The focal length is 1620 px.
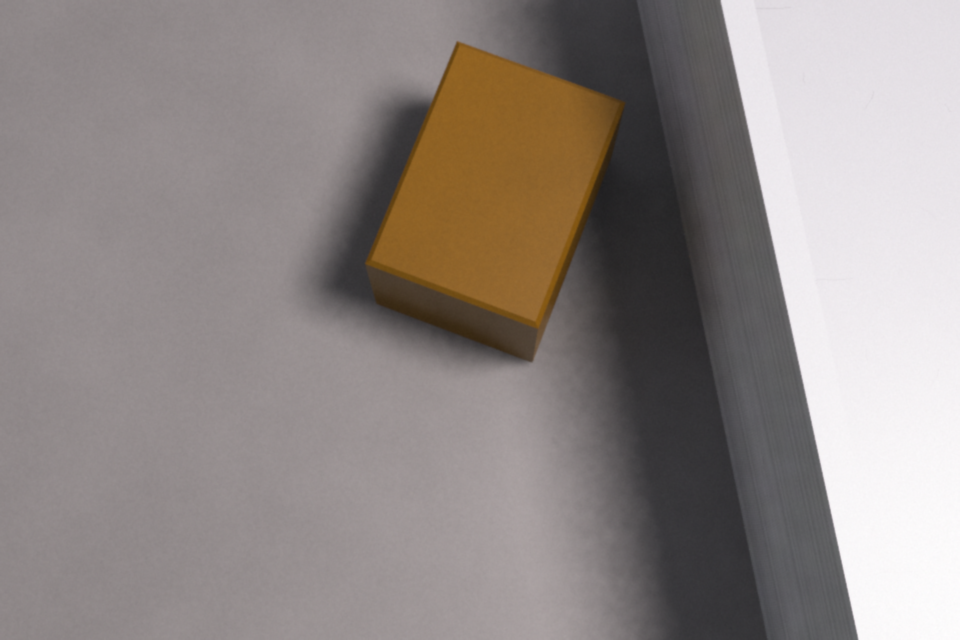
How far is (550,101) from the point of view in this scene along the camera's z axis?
295 millimetres

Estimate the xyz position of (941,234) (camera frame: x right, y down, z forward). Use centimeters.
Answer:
(9.2, -1.7, 32.2)

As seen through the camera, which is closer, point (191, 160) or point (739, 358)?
point (739, 358)

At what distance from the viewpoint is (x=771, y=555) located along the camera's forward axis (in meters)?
0.291

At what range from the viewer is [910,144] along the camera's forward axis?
1.070ft

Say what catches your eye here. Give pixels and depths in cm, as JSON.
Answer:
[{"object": "block", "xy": [493, 201], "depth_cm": 29.1}]

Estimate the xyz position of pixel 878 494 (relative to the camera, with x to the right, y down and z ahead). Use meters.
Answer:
(0.077, 0.034, 0.311)

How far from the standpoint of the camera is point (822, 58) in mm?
330

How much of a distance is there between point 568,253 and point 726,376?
39 mm

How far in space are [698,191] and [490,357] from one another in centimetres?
5.3

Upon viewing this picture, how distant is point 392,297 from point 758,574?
0.286 feet

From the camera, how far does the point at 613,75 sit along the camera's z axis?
0.332 m

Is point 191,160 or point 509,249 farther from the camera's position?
point 191,160

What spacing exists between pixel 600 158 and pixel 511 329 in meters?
0.035

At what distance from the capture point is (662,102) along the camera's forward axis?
0.326 metres

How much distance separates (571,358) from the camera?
1.050ft

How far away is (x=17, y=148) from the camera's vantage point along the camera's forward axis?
32.9 centimetres
